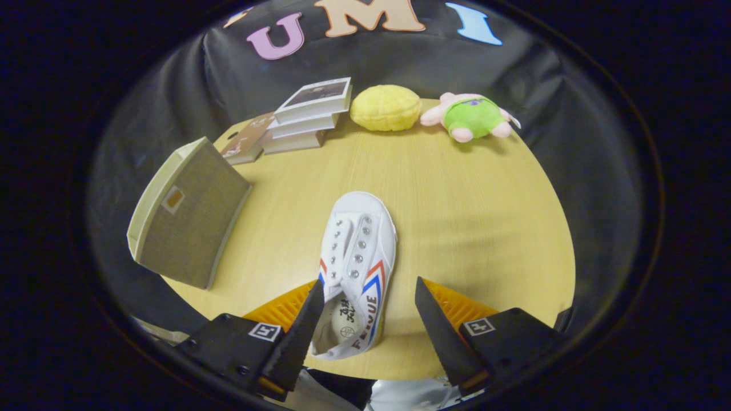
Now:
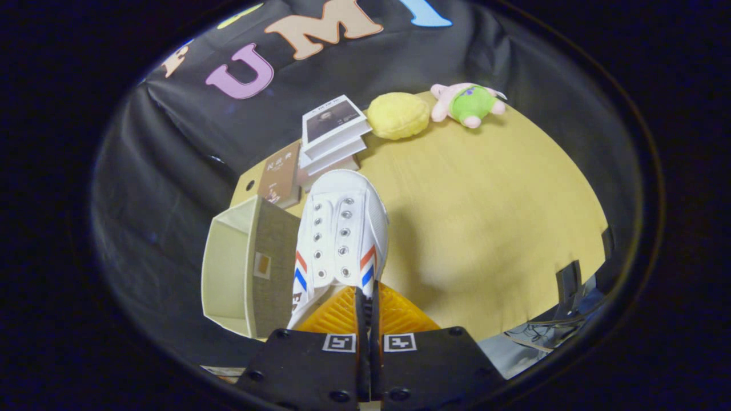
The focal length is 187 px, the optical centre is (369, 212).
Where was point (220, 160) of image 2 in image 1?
[222, 106]
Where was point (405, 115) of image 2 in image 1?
[386, 105]
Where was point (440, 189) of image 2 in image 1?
[380, 190]
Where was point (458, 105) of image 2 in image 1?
[454, 113]
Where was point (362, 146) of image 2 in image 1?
[331, 125]
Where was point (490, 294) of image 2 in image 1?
hidden
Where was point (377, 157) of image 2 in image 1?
[342, 142]
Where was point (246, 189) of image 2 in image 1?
[228, 138]
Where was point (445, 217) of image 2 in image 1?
hidden
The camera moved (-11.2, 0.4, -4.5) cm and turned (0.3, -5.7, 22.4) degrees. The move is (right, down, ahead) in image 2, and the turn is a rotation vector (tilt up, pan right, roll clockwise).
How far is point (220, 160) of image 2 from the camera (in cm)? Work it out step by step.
Same point in image 1: (222, 106)
Lens distortion: too large to triangulate
Depth by eye ≈ 74.9 cm
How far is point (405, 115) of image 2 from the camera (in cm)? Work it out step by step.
Same point in image 1: (386, 105)
Lens distortion: too large to triangulate
Depth by eye ≈ 38.0 cm
